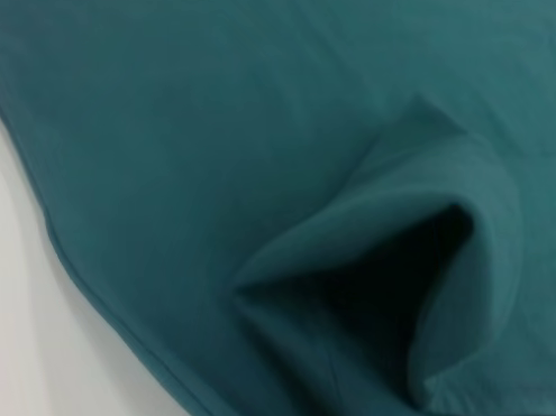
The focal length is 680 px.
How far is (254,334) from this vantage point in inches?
9.84

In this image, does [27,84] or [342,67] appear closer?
[27,84]

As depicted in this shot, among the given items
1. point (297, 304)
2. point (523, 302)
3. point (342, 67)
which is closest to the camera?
point (297, 304)

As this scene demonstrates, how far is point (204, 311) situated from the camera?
0.821 feet

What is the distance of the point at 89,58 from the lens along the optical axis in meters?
0.31

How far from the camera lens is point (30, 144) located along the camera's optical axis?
0.27 meters

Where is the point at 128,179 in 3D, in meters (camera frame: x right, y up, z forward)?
(-0.060, 0.011, 0.276)

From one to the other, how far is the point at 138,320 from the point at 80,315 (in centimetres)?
2.0

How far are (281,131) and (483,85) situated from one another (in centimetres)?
13.5

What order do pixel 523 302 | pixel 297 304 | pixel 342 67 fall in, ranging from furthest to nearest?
pixel 342 67
pixel 523 302
pixel 297 304

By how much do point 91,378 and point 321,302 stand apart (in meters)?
0.09

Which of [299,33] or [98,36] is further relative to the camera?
[299,33]

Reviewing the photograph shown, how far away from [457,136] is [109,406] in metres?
0.22

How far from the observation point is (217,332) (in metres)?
0.25

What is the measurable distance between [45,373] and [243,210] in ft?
0.33

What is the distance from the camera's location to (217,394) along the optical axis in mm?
232

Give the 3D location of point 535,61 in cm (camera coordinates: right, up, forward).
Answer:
(15.5, 8.9, 41.4)

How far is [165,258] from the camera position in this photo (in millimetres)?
259

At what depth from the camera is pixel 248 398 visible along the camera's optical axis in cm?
23.5

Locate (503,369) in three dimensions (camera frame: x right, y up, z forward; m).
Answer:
(0.089, -0.063, 0.272)

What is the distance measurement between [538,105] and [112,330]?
0.888ft

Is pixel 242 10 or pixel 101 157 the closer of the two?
pixel 101 157

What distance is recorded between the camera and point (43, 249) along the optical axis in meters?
0.25
